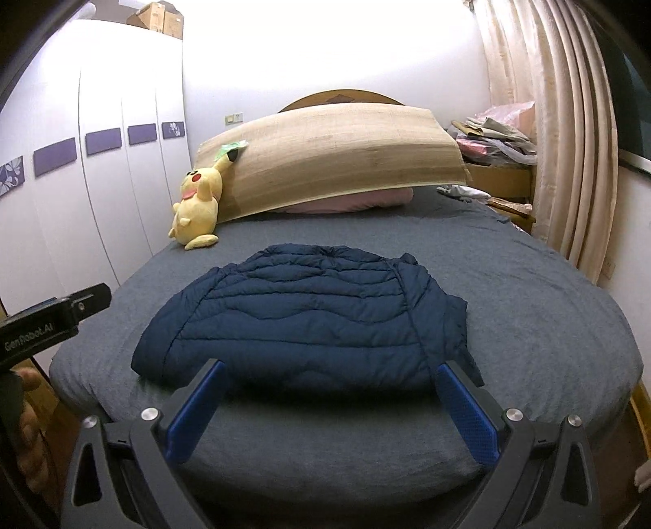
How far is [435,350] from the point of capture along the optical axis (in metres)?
0.290

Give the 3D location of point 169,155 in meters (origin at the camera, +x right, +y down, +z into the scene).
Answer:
(-1.353, -1.113, 1.607)

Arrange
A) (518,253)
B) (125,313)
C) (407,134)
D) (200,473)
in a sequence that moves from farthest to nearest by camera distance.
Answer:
(407,134) > (518,253) > (125,313) > (200,473)

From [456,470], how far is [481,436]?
194mm

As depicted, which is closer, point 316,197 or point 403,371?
point 403,371

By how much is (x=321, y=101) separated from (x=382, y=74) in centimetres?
59.0

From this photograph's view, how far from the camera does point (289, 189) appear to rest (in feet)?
2.787

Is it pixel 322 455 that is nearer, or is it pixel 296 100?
pixel 322 455

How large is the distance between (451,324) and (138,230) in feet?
6.235

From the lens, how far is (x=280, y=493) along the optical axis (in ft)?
0.587

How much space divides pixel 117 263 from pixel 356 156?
1.543m

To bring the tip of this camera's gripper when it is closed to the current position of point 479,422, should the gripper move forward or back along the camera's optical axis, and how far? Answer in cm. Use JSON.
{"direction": "back", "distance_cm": 6.1}

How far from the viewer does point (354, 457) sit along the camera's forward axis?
211 mm

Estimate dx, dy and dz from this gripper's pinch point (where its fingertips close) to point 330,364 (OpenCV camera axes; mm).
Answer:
(3, 57, 151)

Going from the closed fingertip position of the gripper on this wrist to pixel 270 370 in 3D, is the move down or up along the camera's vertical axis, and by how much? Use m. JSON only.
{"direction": "down", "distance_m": 0.063}

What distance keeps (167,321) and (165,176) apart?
192.8cm

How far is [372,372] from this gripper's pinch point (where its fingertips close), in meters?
0.162

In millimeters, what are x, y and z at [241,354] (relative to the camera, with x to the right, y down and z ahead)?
(-105, 85, 284)

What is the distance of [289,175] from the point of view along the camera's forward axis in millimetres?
823

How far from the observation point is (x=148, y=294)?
0.504 m

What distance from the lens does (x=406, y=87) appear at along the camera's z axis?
1.519 metres

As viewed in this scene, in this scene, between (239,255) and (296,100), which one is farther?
(296,100)

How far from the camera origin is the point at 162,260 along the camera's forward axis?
2.238 ft

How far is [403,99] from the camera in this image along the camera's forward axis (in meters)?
1.575

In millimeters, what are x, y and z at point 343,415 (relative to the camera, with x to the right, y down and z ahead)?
(19, 150, 257)

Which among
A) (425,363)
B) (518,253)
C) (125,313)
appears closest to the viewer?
(425,363)

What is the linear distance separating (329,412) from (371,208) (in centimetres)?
83.1
